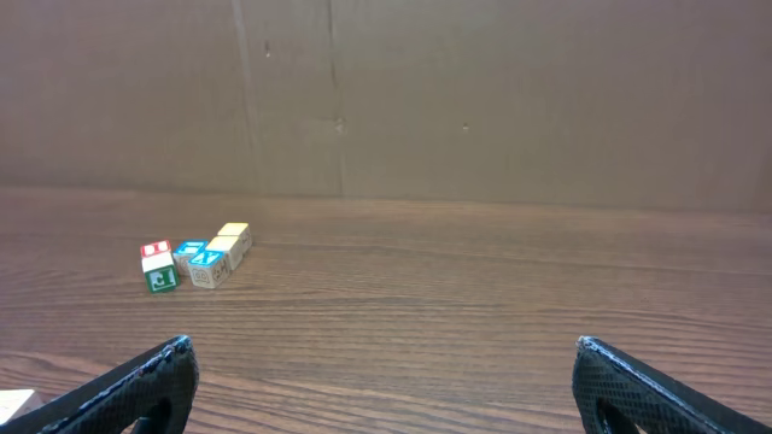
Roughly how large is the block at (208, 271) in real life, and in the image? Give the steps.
Real span ≈ 4.2 cm
Endpoints: (203, 251), (213, 287)
Span in the image = sqrt((213 - 203)^2 + (287 - 251)^2) = 37 px
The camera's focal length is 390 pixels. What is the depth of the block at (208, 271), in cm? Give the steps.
Depth = focal length * real span / span in the image = 390 * 4.2 / 37 = 44.3 cm
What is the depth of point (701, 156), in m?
0.545
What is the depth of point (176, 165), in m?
0.679
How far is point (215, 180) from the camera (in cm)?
67.7
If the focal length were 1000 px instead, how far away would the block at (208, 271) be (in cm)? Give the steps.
Depth = focal length * real span / span in the image = 1000 * 4.2 / 37 = 113.5 cm
